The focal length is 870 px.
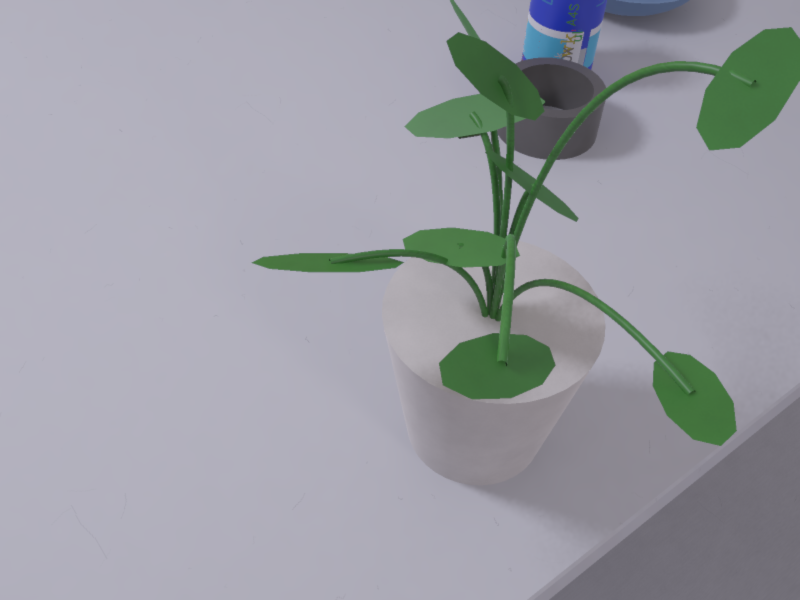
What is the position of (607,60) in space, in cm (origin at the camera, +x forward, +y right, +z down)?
(94.1, 22.5, -26.0)

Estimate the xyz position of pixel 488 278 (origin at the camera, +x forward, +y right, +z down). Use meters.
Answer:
(0.497, 0.051, -0.012)

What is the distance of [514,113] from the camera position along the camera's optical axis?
1.373 feet

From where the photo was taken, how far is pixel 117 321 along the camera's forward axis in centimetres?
66.8

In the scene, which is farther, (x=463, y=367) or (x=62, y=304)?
(x=62, y=304)

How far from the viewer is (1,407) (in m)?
0.611

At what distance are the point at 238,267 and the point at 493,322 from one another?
0.893 feet

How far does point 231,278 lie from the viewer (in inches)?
27.66

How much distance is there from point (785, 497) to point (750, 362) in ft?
2.353

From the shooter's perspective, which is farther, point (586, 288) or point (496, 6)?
point (496, 6)

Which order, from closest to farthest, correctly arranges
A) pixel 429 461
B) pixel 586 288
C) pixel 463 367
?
pixel 463 367
pixel 586 288
pixel 429 461

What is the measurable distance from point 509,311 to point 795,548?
1.080 meters

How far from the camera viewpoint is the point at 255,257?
72.0cm

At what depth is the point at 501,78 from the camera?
40.8 centimetres

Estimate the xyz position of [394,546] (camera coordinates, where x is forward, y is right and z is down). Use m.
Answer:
(0.550, -0.003, 0.156)

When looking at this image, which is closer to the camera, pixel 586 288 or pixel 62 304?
pixel 586 288

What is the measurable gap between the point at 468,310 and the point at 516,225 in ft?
0.245

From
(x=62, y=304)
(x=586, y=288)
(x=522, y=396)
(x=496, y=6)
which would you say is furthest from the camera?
(x=496, y=6)

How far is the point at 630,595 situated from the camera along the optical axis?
3.804 ft

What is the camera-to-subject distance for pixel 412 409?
1.765 ft

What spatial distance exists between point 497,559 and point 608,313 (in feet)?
0.713

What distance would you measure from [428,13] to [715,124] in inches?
29.27

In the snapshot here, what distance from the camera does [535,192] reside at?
438 millimetres
